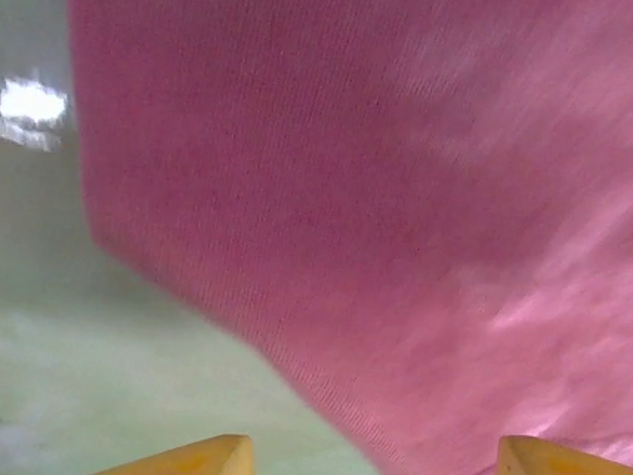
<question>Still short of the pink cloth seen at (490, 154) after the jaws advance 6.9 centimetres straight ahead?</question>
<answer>No.</answer>
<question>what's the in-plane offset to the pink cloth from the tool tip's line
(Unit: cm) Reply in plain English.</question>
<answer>2.1 centimetres right and 3.6 centimetres up, then it's aligned.</answer>
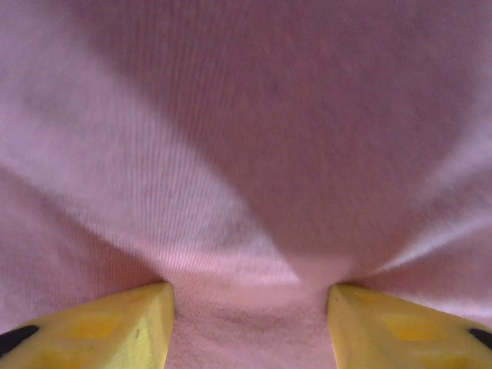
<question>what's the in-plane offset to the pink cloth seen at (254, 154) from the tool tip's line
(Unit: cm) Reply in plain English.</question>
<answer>0.1 centimetres right and 4.3 centimetres up, then it's aligned.</answer>
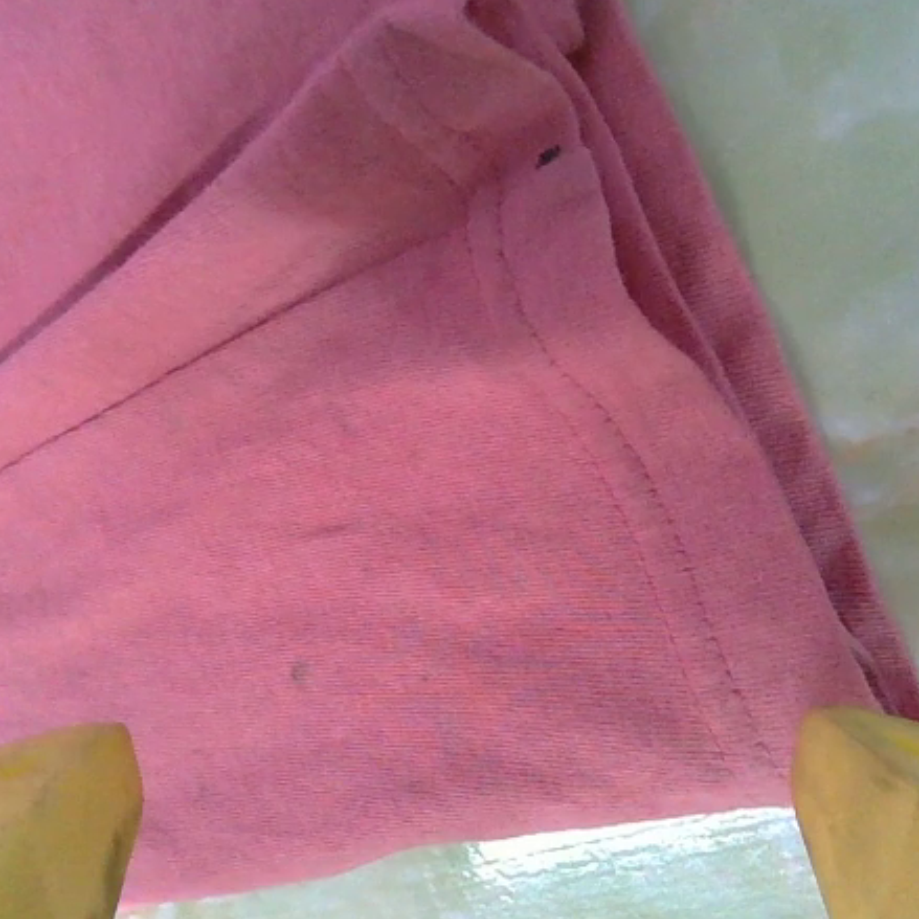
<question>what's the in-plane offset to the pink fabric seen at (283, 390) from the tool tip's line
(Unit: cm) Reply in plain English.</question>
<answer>3.1 centimetres left and 1.9 centimetres up, then it's aligned.</answer>
